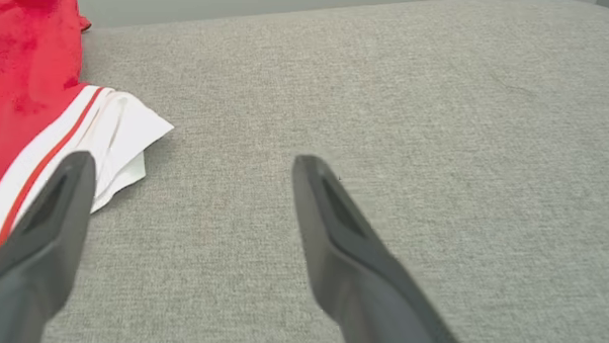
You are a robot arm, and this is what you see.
Pick the farther one: the spot at pixel 504,67 or the spot at pixel 71,97. the spot at pixel 504,67
Give the depth of the spot at pixel 66,205 relative to the camera. 8.2 centimetres
Looking at this photo, is the spot at pixel 356,134 or the spot at pixel 213,231 farther from where the picture was taken? the spot at pixel 356,134
Please report the distance between the lens and the spot at pixel 384,134. 28.7 centimetres
camera to the spot at pixel 593,94 distance pls 32.9 centimetres
Straight-line distance, the spot at pixel 66,205 to the spot at pixel 384,134? 22.3 centimetres
